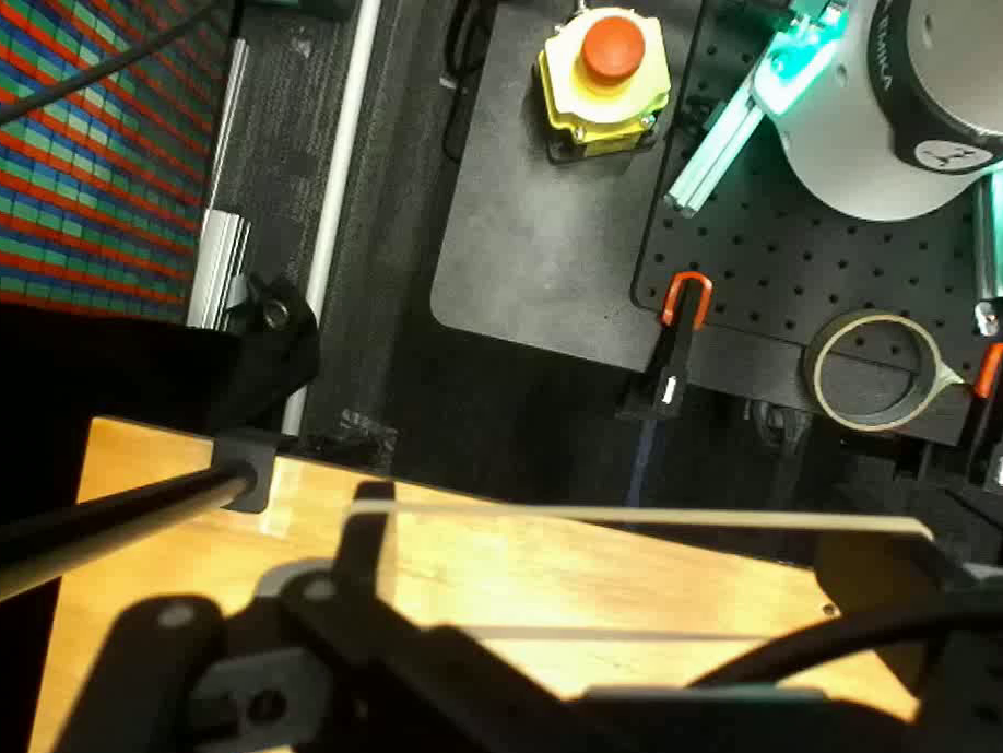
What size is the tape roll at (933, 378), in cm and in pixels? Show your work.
True size ≈ 8.5 cm
Edge pixels: (821, 408), (925, 330)
Size in the image = √((925 − 821)² + (408 − 330)²) = 130 px
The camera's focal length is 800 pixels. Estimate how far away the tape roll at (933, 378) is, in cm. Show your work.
Distance from the camera = focal length × true size / size in the image = 800 × 8.5 / 130 = 52.3 cm
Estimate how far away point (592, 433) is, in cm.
142.1
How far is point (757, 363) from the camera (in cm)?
57.0
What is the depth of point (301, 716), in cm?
11.5
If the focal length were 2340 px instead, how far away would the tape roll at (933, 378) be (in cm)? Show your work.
Distance from the camera = focal length × true size / size in the image = 2340 × 8.5 / 130 = 153.0 cm
